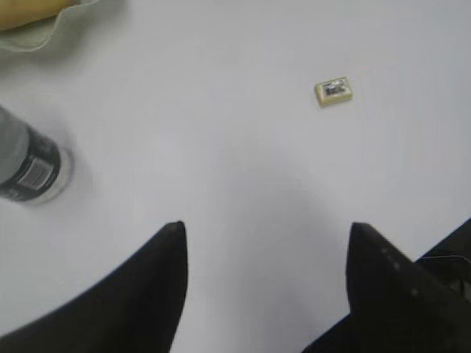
Input: What forward distance along the tool axis separates the fingertips from the yellow eraser at pixel (333, 91)? A rough figure will do.
Output: 11 in in the pointing direction.
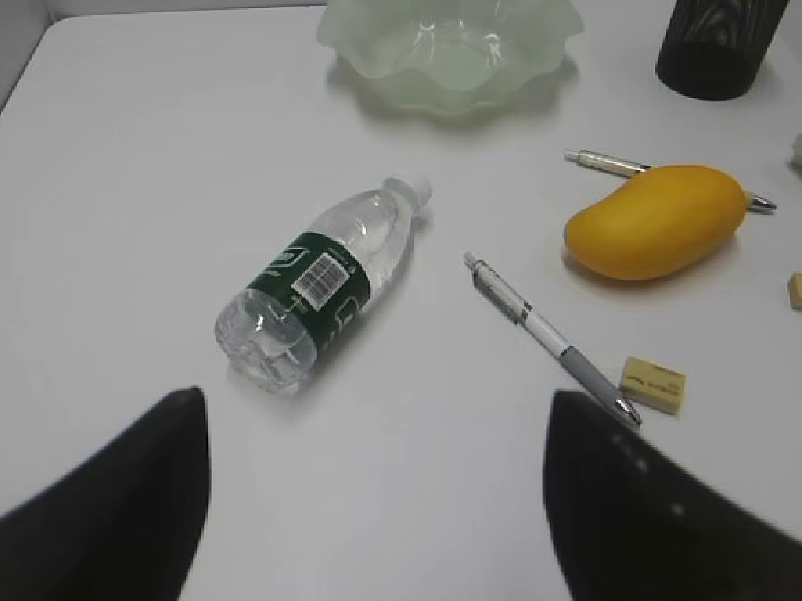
Input: What forward distance along the tool axis separates the fingertips from the silver pen at pixel (495, 288)? A rough figure will do.
Output: 12 in in the pointing direction.
